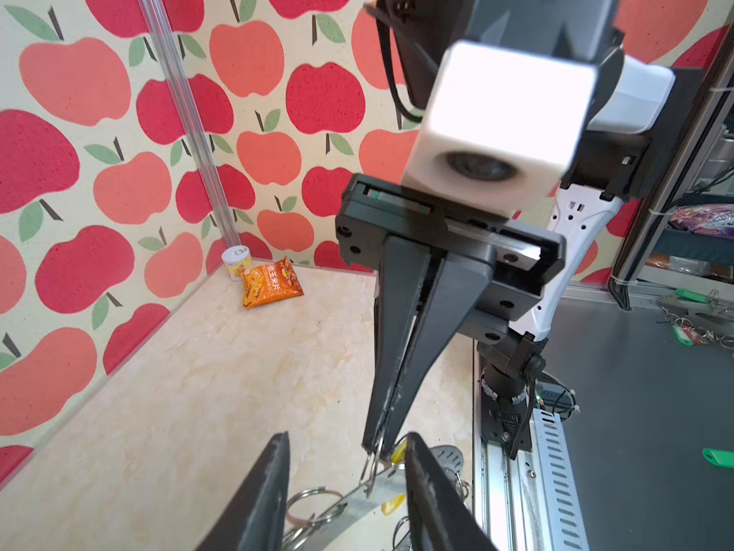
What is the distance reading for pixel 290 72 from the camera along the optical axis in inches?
25.51

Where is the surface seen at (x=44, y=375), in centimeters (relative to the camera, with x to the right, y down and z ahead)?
(-59.7, 17.3, 53.0)

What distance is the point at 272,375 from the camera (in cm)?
59.8

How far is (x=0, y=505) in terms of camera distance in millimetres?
440

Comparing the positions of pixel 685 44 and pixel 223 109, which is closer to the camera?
pixel 685 44

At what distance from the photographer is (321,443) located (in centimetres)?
50.0

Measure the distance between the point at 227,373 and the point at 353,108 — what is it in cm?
58.1

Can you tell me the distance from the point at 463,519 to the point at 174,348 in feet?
2.48

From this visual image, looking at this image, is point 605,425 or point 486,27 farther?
point 605,425

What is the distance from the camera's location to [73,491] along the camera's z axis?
0.45 metres

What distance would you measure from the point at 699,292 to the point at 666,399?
1.012 ft

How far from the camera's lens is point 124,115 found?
62.2 cm

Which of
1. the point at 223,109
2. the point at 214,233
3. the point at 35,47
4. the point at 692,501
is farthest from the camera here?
the point at 214,233

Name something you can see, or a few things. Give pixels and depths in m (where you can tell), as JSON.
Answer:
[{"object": "small tin", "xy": [236, 260], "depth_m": 0.799}, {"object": "keyring", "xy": [373, 472]}, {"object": "orange snack packet", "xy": [271, 286], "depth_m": 0.753}]

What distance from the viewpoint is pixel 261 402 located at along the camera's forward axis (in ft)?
1.83

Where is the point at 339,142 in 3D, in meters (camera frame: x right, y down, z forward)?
(-0.067, -0.288, 0.707)

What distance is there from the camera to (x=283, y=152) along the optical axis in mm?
759

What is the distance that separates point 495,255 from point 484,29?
0.283ft
